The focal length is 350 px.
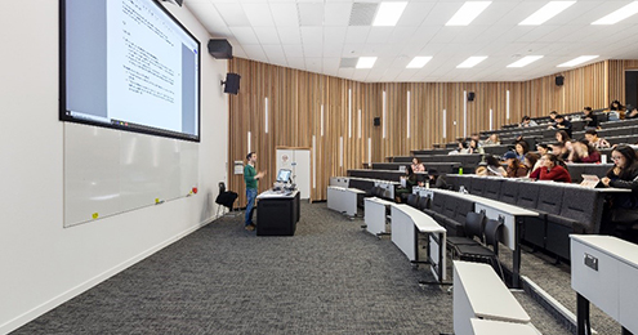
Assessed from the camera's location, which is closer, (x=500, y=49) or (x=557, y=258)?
(x=557, y=258)

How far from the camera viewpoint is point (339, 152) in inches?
437

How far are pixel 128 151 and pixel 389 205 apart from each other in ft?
11.6

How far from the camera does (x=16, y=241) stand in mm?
2807

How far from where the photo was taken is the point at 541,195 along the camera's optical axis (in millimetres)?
3639

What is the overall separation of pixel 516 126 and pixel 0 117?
39.4 ft

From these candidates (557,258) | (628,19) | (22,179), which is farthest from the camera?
(628,19)

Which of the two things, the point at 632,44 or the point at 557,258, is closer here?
the point at 557,258

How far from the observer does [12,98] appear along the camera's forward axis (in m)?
2.79

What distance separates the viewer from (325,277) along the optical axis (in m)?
3.66

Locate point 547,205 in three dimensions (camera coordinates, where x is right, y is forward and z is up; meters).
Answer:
(2.44, 3.51, -0.41)

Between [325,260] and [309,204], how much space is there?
19.3ft

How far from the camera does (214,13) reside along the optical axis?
630 centimetres

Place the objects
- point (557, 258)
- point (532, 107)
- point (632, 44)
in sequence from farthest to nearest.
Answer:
1. point (532, 107)
2. point (632, 44)
3. point (557, 258)

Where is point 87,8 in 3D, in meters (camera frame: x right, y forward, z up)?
(-2.14, 3.51, 1.49)

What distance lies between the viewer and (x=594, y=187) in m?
3.11

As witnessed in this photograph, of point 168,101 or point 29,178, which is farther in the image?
point 168,101

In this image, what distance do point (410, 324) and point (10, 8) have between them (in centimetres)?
371

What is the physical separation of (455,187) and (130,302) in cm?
509

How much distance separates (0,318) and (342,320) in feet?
7.70

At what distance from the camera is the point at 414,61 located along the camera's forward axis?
358 inches

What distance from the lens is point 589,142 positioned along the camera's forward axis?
218 inches

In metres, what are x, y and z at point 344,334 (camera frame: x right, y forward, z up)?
(0.19, 2.46, -1.16)
